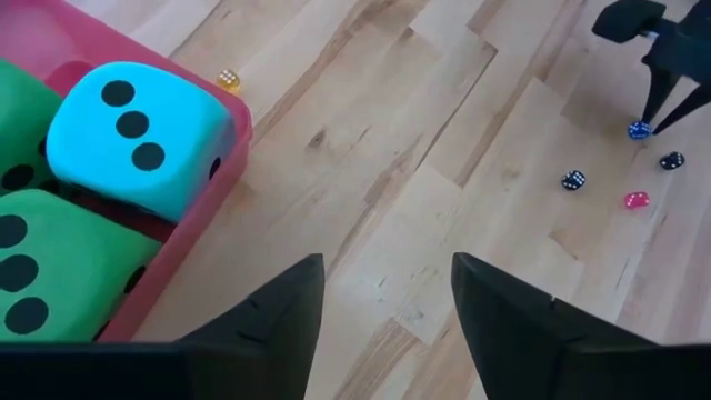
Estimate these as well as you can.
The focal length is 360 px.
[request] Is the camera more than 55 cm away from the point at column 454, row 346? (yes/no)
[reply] no
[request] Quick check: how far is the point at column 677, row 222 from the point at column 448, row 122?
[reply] 25.1 cm
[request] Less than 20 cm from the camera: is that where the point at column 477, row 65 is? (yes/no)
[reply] no
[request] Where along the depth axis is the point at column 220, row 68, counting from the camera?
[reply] 30.8 cm
